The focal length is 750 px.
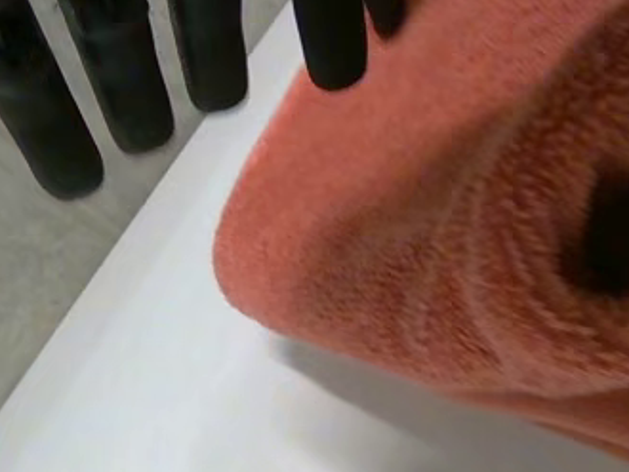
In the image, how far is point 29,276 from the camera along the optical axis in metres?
0.70

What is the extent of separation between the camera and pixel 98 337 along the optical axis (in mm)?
569

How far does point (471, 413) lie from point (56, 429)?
1.225ft

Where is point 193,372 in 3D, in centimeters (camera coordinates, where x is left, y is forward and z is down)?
(6.2, 38.3, 7.1)

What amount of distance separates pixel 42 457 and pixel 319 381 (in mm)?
287

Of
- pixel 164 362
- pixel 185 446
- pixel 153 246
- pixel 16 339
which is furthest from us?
pixel 16 339

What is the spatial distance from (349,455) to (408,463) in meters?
0.03

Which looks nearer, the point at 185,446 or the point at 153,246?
the point at 185,446

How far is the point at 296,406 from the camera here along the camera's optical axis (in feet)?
0.95

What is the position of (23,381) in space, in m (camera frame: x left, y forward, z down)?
(0.268, 0.685, 0.135)

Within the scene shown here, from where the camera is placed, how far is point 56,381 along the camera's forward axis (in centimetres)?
58.8

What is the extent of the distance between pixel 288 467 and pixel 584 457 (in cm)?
12.1

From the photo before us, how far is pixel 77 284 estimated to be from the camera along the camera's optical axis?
0.72 m

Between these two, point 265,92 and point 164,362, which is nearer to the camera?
point 164,362

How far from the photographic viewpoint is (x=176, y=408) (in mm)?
373

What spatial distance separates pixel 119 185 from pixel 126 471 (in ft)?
1.35

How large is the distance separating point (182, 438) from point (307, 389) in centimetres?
8.9

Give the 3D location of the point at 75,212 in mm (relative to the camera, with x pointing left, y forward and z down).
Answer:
(226, 717, -21)

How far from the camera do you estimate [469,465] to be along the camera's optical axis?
0.673 ft

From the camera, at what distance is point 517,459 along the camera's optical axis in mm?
194

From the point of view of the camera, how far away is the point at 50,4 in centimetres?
70.1

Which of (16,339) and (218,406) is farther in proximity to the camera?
(16,339)

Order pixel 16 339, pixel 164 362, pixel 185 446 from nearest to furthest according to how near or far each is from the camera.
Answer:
1. pixel 185 446
2. pixel 164 362
3. pixel 16 339
